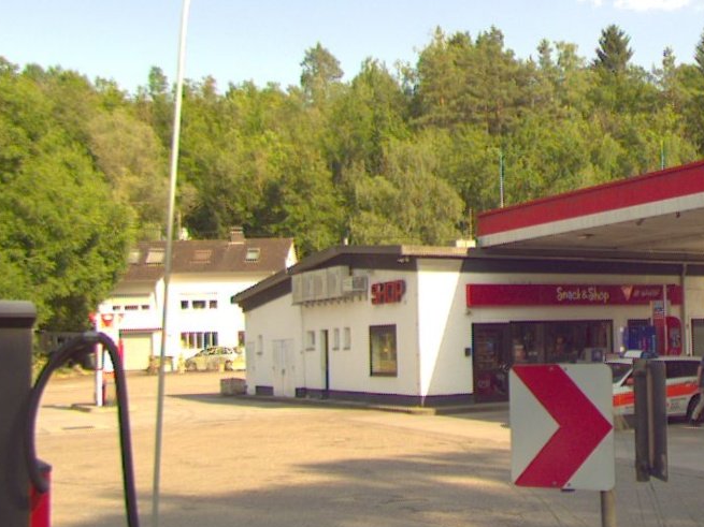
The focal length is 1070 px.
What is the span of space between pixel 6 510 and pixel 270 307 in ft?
89.2

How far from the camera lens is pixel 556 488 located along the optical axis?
13.5 metres

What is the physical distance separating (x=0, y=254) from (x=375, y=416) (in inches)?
1593

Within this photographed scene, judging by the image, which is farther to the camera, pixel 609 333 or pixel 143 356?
pixel 143 356

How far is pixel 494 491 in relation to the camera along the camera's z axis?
1338 cm

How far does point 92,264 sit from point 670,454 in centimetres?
5802

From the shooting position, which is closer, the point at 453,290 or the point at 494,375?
the point at 453,290

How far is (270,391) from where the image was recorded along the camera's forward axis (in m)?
40.8

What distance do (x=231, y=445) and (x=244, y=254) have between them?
2327 inches

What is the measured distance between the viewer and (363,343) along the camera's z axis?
32675 millimetres

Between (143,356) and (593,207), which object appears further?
(143,356)

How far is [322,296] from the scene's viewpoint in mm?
34463

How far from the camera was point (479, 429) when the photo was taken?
22.3 m

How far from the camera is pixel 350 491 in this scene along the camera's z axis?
13.9 metres

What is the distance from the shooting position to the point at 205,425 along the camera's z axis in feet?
88.7

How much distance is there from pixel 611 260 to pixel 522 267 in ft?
10.5

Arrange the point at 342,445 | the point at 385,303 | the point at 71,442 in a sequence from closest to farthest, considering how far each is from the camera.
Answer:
the point at 342,445 → the point at 71,442 → the point at 385,303

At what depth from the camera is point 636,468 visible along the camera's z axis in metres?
15.3

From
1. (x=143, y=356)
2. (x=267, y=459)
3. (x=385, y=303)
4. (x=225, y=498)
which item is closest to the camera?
(x=225, y=498)

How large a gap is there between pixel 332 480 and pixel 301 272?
70.5ft

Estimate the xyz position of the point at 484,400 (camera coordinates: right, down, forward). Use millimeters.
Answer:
(3696, 3693, 29510)

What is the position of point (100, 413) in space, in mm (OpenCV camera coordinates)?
(-7659, 4545, 34928)

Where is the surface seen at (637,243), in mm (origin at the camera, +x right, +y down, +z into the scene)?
(8470, -594, 30810)
